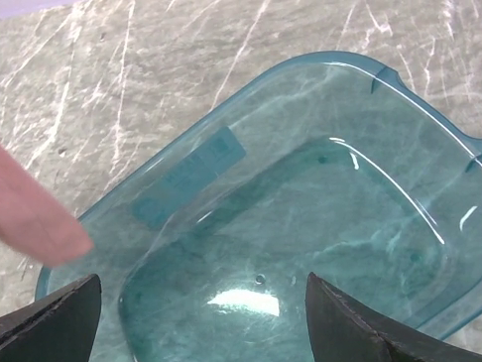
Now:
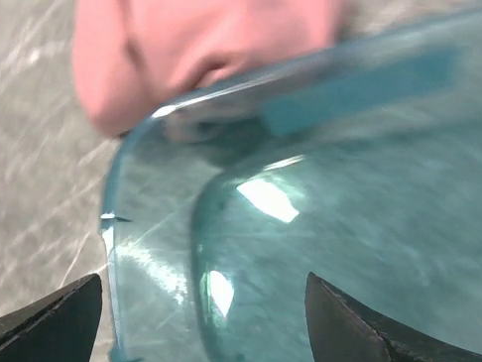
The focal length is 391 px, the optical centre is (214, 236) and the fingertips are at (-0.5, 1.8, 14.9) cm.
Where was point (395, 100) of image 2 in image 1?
[218, 174]
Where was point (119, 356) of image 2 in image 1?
out of view
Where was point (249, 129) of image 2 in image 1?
[131, 230]
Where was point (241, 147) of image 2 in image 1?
[136, 247]
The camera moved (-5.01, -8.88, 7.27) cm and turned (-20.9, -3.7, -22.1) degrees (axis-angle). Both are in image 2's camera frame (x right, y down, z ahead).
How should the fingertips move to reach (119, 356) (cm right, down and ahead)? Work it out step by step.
Match in image 1: out of view, so can't triangulate
Depth by eye ≈ 25.8 cm
Right of the camera = (x - centre x) * depth / focal length = (119 - 214) * 25.8 / 391 = -6.3 cm
Down from the camera = (y - centre y) * depth / focal length = (356 - 236) * 25.8 / 391 = 7.9 cm
Offset = (right, down, depth) - fingertips = (-6.3, 7.9, 25.8) - (-0.5, 1.8, 14.9) = (-5.8, 6.1, 10.9) cm
Between the fingers? no
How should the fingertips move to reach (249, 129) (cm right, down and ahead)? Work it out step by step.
Match in image 1: (131, 230)
Lens distortion: small
Corrected for the turn = (131, 230) rotated by (20.9, 3.7, 22.1) degrees = (188, 55)
Shift in y = 55 - 129 = -74 px
Pixels from centre = 55 - 236 = -181 px
Depth = (focal length * move down - pixels from centre * move ahead) / shift = (391 * (-8.88) - (-181) * 7.27) / (-74) = (-3472.08 - (-1315.87)) / (-74) = -2156.21 / (-74) = 29.1 cm
Right of the camera = (x - centre x) * depth / focal length = (249 - 214) * 29.1 / 391 = 2.6 cm
Down from the camera = (y - centre y) * depth / focal length = (129 - 236) * 29.1 / 391 = -8.0 cm
Offset = (right, down, depth) - fingertips = (2.6, -8.0, 29.1) - (-0.5, 1.8, 14.9) = (3.1, -9.8, 14.2) cm
Between the fingers? no
